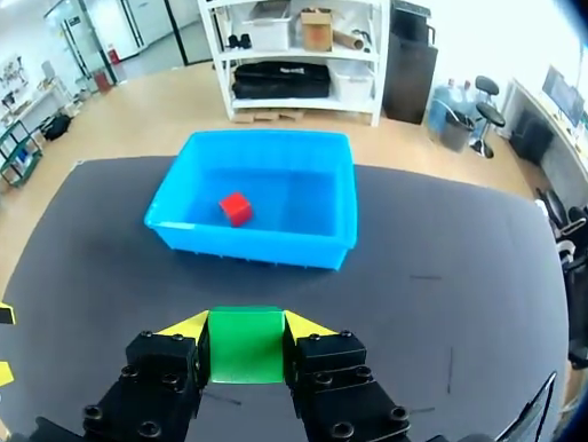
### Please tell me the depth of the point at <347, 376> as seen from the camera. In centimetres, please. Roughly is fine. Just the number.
7

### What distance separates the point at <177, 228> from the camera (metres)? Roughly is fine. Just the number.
0.23

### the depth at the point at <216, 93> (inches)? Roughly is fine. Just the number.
79

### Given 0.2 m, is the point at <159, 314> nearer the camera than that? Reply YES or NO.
NO

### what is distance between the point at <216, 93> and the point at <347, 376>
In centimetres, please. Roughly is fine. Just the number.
245

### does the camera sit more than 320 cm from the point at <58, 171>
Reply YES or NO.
NO

